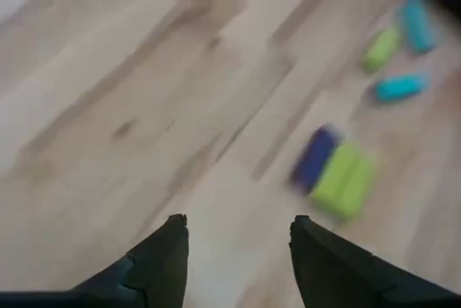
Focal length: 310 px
The direction from the yellow-green block located at 356,189 to the purple block located at 325,141 in the image: down or up? Return JSON. -> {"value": "up"}
With the gripper camera view in mind, would the purple block located at 325,141 be narrower than 6 centimetres? Return JSON. -> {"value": true}
Should the purple block located at 325,141 be moved right or left so that it lands in the horizontal middle of the photo? Return JSON. -> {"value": "left"}
